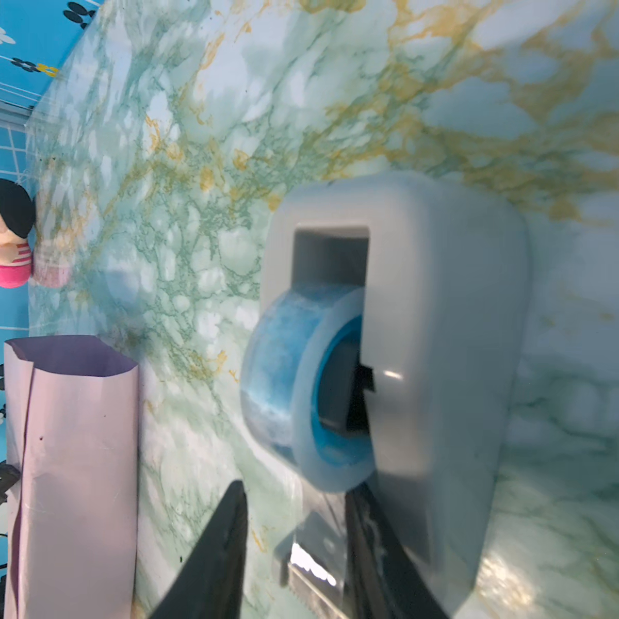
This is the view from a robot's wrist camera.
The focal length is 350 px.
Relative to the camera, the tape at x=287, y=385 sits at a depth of 7.3 centimetres.
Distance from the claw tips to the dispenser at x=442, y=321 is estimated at 6.2 centimetres.
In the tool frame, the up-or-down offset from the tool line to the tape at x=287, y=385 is 4.1 centimetres up.
